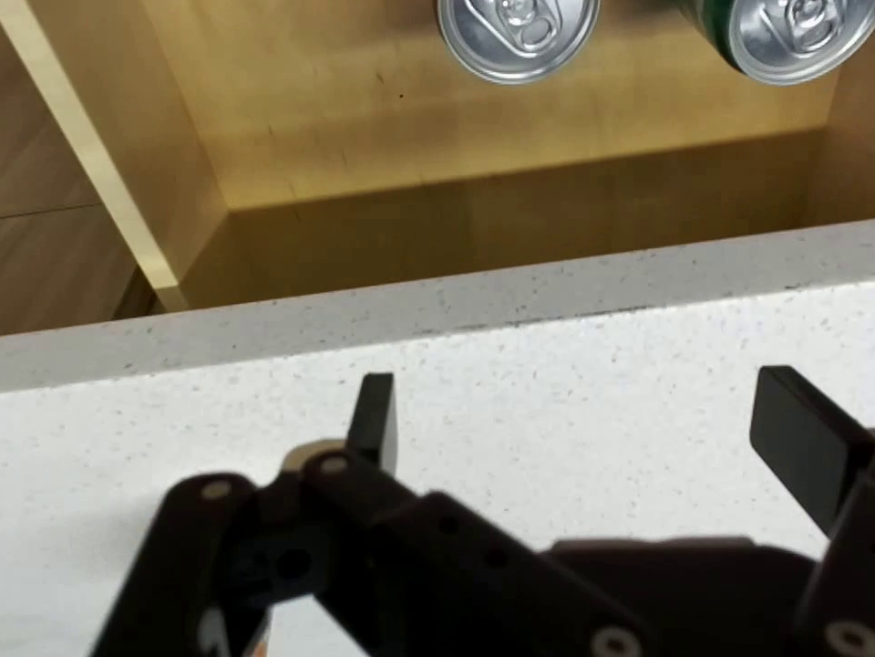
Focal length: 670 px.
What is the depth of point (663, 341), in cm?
26.2
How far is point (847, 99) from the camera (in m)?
0.346
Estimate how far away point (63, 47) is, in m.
0.246
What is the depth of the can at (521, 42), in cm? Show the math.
Physical span ≈ 4.8 cm
Endpoints: (446, 42), (584, 42)
Span in the image = 584 - 446 = 138 px
Distance = focal length * physical span / span in the image = 670 * 4.8 / 138 = 23.3 cm
